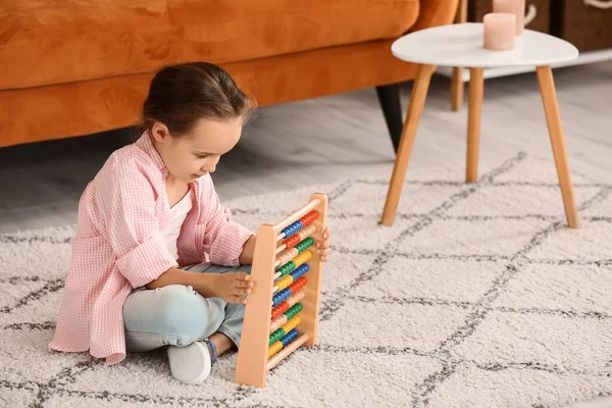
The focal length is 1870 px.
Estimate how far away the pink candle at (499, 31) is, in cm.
478.3
